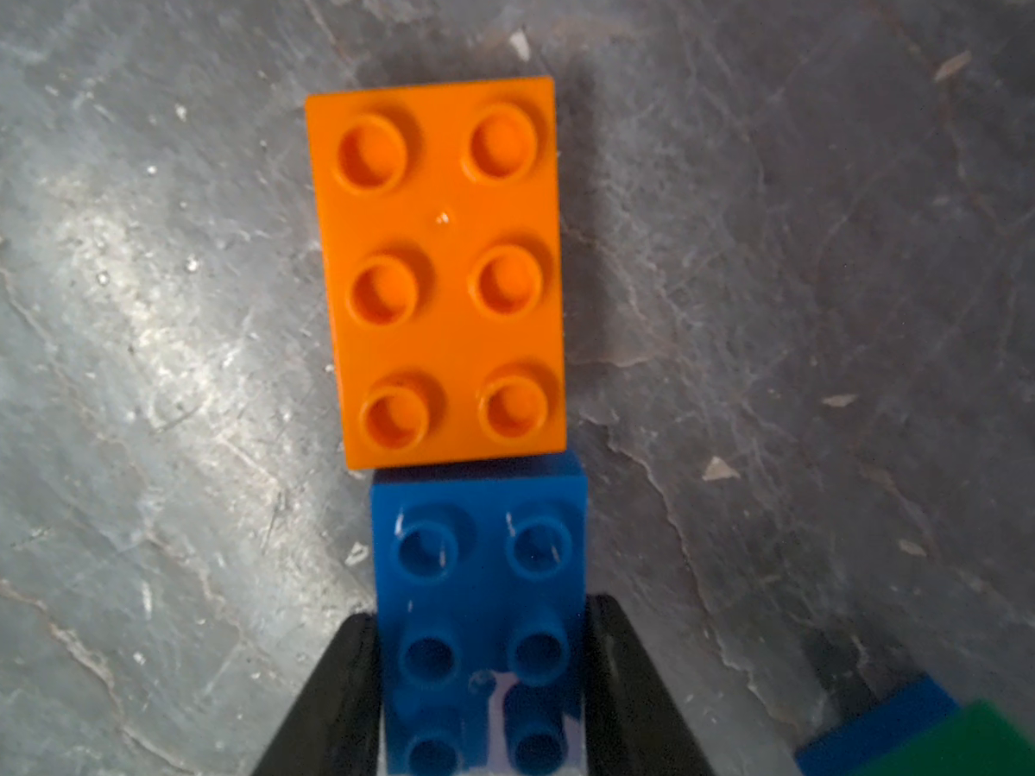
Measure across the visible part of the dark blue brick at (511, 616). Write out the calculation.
Real span ~ 3.1 cm
Edges: (376, 624), (585, 613)
Apparent span = sqrt((585 - 376)**2 + (624 - 613)**2) = 209 px
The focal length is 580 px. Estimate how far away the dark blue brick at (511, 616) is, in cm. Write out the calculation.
Distance = focal length * real span / apparent span = 580 * 3.1 / 209 = 8.6 cm
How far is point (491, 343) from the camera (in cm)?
8.0
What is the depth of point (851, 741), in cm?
11.3
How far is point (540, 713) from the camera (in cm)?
8.8
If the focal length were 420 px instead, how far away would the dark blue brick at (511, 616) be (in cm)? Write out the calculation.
Distance = focal length * real span / apparent span = 420 * 3.1 / 209 = 6.2 cm
